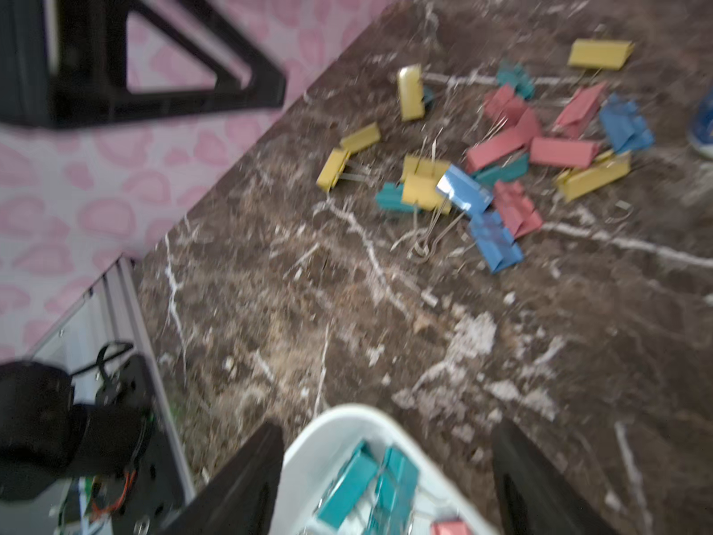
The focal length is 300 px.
> Which side of the yellow clip at column 595, row 52 do I nudge, left or right, so it ends up farther from the middle of the image?
Left.
> Sliding the yellow clip at column 595, row 52 straight sideways out of the frame, which way is the longer trip, left or right?
Left.
> If the robot turns its camera a little to the left, does the teal clip at column 506, row 173 move toward the middle of the view?
No.
> A hand reaching in from which edge of the photo is less likely to knock the teal clip at column 506, row 173, right or left?
Left.
